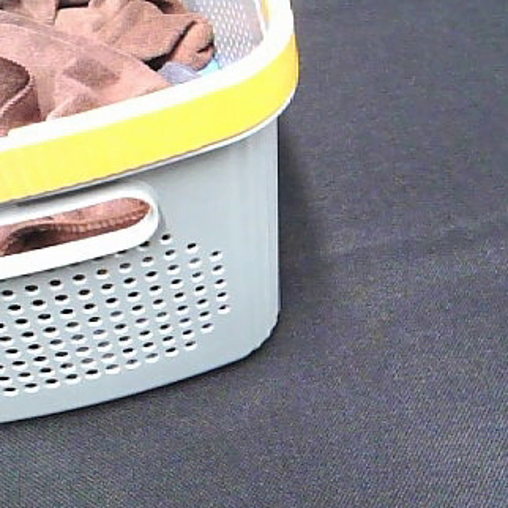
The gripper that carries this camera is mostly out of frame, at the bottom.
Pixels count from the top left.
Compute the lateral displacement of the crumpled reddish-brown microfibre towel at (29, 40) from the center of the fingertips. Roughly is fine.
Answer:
Left 14 cm.
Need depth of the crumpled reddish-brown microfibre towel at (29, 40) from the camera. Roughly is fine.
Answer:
50 cm.
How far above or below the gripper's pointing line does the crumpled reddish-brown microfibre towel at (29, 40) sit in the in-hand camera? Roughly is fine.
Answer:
Up 4 cm.
